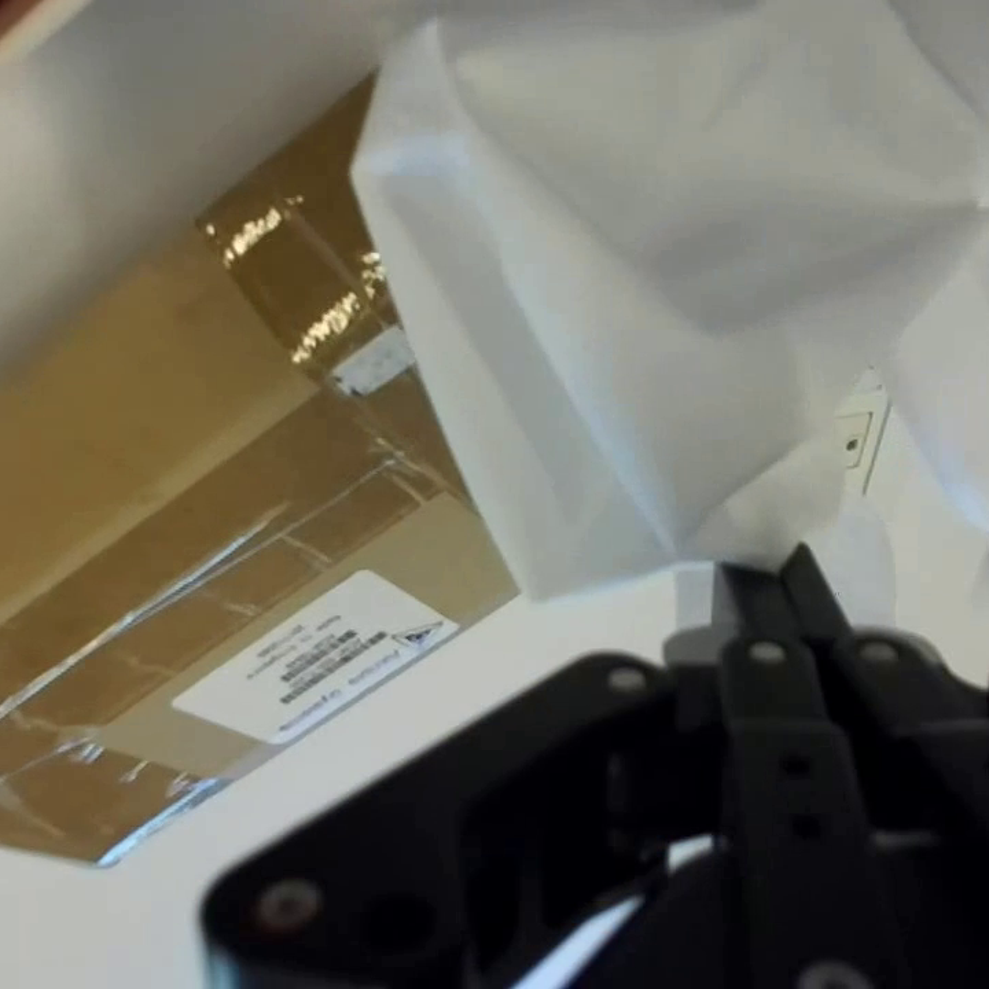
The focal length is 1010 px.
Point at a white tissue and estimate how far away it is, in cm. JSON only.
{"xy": [675, 180], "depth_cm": 15.2}
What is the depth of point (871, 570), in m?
0.16
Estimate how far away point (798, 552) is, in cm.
16.0
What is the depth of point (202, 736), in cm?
31.6
